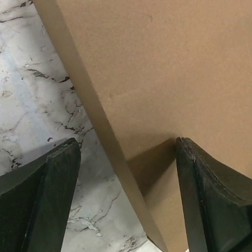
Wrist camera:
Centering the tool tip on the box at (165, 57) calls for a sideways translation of 20 millimeters right.
